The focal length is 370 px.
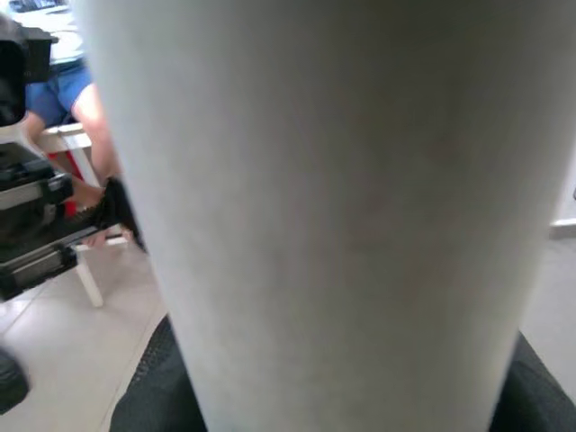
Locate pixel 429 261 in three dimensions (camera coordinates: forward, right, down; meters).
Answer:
(0.051, 0.019, 0.007)

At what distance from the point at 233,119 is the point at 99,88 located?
25 mm

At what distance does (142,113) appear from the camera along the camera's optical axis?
5.3 centimetres

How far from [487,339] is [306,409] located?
33mm

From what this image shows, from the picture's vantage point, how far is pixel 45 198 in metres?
0.164

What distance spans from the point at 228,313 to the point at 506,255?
1.71 inches

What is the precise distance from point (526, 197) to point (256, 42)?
44 mm

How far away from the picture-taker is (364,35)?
4.3 centimetres

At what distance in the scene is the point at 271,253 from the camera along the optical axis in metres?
0.051

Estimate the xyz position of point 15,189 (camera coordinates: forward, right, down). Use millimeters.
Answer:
(153, -115, -10)

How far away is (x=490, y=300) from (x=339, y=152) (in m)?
0.034

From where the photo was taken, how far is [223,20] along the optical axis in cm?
4.4

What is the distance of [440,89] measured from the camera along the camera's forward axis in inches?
1.74

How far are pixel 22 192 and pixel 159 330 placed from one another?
0.390 feet

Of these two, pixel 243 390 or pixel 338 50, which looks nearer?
pixel 338 50

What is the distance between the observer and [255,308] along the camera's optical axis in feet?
0.183

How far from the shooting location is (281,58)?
4.4 cm

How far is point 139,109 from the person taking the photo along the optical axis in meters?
0.053

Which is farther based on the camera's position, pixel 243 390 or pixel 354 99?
pixel 243 390

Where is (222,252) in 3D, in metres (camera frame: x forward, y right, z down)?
(0.054, -0.010, 0.006)
